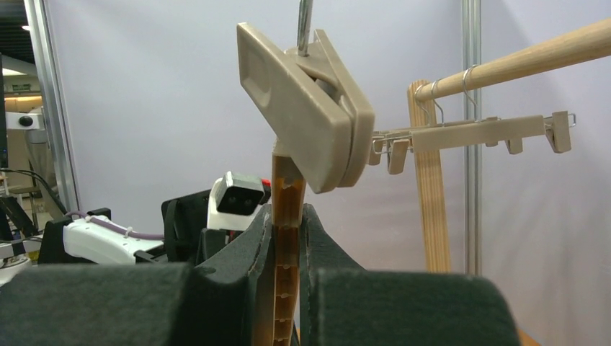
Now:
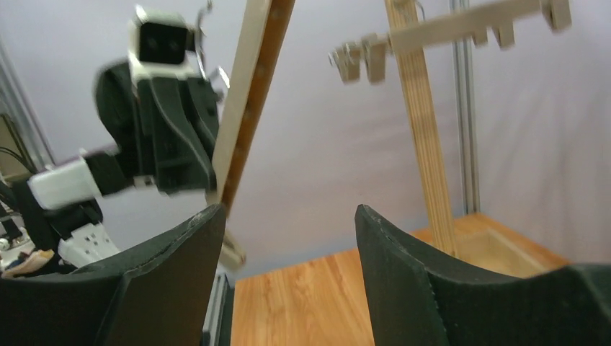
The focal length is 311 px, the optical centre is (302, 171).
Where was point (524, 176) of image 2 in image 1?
[528, 272]
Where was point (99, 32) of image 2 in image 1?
[147, 83]
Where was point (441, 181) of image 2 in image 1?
[445, 266]
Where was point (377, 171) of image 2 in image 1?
[383, 244]
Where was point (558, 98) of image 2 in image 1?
[562, 202]
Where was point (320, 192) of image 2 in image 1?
hidden
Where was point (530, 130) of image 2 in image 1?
[535, 227]
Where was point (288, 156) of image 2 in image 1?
hidden
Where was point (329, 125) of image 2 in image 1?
[342, 193]
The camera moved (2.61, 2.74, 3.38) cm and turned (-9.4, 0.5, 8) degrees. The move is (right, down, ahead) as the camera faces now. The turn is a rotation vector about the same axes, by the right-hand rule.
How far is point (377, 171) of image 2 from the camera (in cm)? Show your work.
Match in image 1: (383, 244)
Lens distortion: small
With the camera's turn undone = (383, 244) rotated by (9.4, -0.5, -8) degrees = (384, 180)
Disparity in y = 180 - 171 = 9 px, too small to triangulate
Depth by eye ≈ 83.1 cm
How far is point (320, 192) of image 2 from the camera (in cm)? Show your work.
Match in image 1: hidden, so can't triangulate
Depth by eye ≈ 82.5 cm
